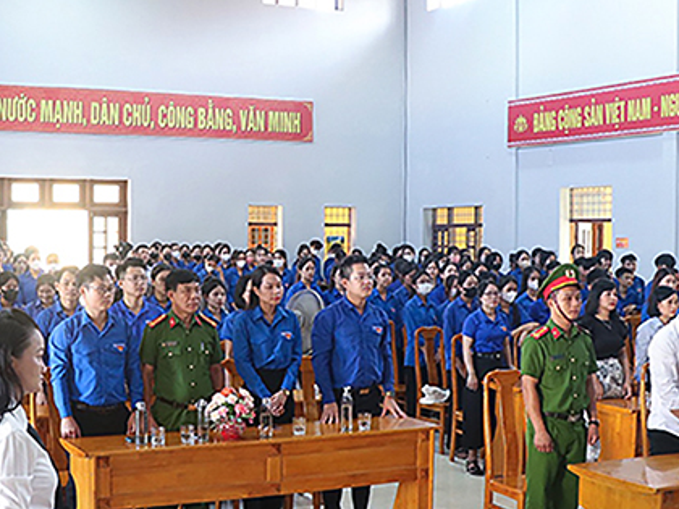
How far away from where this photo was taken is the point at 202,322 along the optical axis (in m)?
5.86

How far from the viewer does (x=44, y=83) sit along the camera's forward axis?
15724 mm

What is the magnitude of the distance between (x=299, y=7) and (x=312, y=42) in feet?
2.16

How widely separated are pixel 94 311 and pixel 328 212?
12906mm

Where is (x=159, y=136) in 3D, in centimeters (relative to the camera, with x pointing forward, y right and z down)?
(1672, -302, -198)

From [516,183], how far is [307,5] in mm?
5023

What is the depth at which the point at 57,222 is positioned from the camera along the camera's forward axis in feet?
53.0

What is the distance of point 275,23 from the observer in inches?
698

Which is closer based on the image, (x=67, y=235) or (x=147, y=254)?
(x=147, y=254)

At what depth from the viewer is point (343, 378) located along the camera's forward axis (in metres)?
6.36

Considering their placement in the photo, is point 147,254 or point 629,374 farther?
point 147,254

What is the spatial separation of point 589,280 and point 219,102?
8.46 meters

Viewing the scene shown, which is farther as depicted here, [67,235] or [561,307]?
[67,235]

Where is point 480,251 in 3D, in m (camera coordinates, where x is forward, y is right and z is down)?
(15.60, 2.13, -0.04)

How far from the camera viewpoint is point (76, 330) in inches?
220

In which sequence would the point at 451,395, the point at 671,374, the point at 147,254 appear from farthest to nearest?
1. the point at 147,254
2. the point at 451,395
3. the point at 671,374

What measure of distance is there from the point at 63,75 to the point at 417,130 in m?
6.47

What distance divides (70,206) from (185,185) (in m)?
1.98

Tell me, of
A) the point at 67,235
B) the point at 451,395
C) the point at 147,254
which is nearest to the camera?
the point at 451,395

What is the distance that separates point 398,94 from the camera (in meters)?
18.9

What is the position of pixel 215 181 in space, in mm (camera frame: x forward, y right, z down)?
(17267, -2132, -1253)

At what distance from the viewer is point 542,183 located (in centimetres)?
1605

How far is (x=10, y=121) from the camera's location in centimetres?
1541
